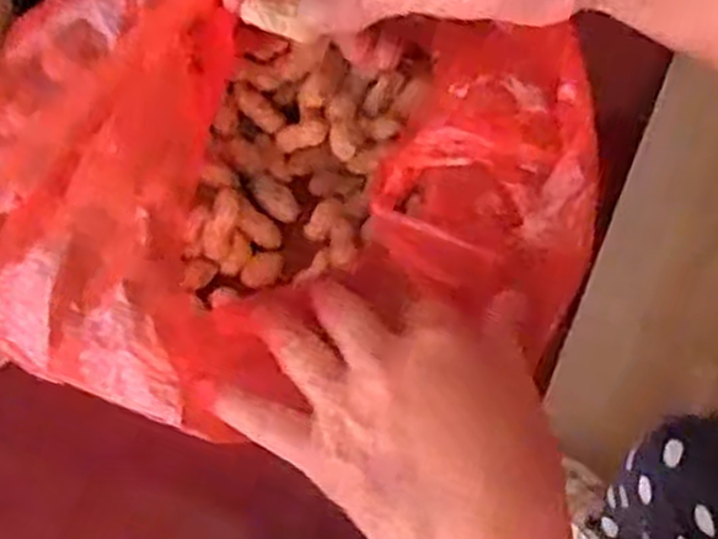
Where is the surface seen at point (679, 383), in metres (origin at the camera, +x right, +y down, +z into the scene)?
(0.459, 0.163, 1.349)

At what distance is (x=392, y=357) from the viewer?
31.8cm

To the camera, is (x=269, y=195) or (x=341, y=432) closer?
(x=341, y=432)

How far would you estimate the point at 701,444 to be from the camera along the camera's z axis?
0.692 m

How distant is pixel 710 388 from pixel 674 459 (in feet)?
2.247

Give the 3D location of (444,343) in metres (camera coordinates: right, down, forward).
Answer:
(0.029, 0.025, 0.317)

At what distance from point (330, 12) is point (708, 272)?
1103 millimetres

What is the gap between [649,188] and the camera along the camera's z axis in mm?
1318

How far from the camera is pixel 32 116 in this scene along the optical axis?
38.5 centimetres

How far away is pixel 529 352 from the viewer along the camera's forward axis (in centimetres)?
34.6

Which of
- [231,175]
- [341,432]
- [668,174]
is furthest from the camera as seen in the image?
[668,174]

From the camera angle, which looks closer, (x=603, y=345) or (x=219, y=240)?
(x=219, y=240)

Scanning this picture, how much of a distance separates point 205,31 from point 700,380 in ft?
3.729

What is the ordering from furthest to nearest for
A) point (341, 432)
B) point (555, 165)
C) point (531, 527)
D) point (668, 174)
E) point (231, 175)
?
point (668, 174)
point (231, 175)
point (555, 165)
point (341, 432)
point (531, 527)

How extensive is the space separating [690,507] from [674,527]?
2.5cm

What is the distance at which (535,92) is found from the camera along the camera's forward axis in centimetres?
36.4

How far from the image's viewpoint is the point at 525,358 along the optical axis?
1.121 feet

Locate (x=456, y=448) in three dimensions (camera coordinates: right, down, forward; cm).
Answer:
(3.1, 5.7, 30.0)

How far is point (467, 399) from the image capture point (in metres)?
0.308

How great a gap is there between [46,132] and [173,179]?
5.3 centimetres

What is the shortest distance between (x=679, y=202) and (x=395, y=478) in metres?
1.106

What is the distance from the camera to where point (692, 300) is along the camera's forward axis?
4.405 feet

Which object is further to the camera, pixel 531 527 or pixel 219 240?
pixel 219 240
